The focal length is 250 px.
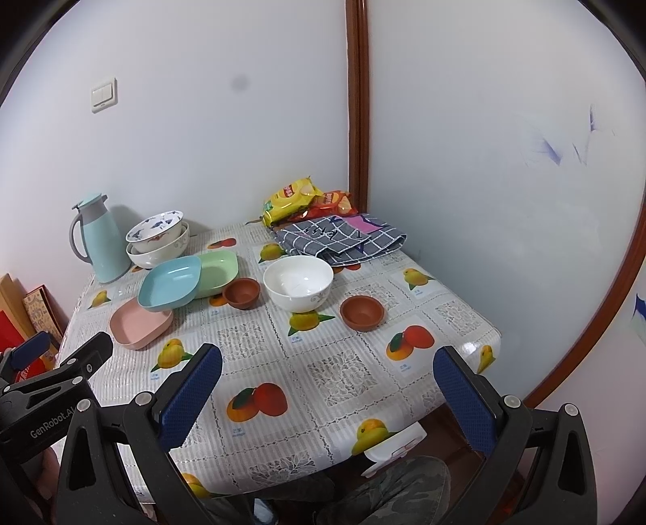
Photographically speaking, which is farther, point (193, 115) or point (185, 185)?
point (185, 185)

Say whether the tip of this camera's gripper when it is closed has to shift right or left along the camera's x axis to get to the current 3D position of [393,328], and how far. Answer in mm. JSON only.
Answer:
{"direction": "right", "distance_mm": 109}

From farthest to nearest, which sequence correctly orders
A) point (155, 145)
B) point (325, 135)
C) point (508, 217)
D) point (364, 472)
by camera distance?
point (325, 135) → point (364, 472) → point (155, 145) → point (508, 217)

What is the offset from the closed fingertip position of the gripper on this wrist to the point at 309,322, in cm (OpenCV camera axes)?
(-3.2, 4.3, 28.6)

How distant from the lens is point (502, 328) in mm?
479

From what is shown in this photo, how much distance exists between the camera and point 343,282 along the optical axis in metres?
0.502

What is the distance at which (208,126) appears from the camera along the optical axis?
0.566m

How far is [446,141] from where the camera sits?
48.7 cm

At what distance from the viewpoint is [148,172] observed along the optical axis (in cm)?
54.2

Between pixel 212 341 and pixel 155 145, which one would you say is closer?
pixel 212 341

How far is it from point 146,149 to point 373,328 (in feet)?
2.466

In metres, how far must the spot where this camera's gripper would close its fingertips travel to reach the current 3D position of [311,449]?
0.207

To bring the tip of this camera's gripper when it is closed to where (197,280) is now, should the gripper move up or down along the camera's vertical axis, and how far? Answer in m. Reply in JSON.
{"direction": "up", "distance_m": 0.028}

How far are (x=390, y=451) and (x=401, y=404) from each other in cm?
38.7

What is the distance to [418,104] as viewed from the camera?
512 millimetres

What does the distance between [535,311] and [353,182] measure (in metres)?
0.720

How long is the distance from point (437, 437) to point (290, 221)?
0.953 meters

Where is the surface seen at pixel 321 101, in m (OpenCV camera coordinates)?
(-0.019, -0.569, 0.671)

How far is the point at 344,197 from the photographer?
694 mm

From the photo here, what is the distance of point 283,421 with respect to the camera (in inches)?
10.75

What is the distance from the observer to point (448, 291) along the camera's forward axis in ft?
1.541

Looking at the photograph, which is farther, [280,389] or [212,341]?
[212,341]

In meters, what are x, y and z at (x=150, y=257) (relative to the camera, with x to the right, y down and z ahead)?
(-0.428, -0.045, 0.489)

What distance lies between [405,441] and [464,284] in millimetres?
454

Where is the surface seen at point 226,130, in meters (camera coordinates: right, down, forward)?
(-0.297, -0.426, 0.599)

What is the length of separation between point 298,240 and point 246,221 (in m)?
0.330

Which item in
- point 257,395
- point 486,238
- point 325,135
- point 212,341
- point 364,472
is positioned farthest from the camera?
point 325,135
